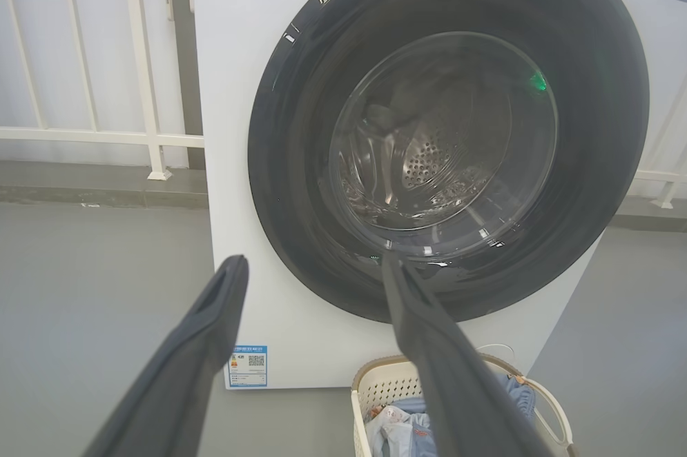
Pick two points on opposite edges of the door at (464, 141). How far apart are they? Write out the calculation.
True span: about 45.0 cm
Edges: (248, 141), (643, 141)
Apparent span = 643 - 248 = 395 px
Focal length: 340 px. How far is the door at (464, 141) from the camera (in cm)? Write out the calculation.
Distance = focal length * true span / apparent span = 340 * 45.0 / 395 = 38.7 cm
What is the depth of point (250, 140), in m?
0.36
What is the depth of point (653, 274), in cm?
102.5
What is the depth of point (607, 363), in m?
0.71
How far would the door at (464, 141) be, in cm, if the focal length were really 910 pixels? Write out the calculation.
Distance = focal length * true span / apparent span = 910 * 45.0 / 395 = 103.7 cm
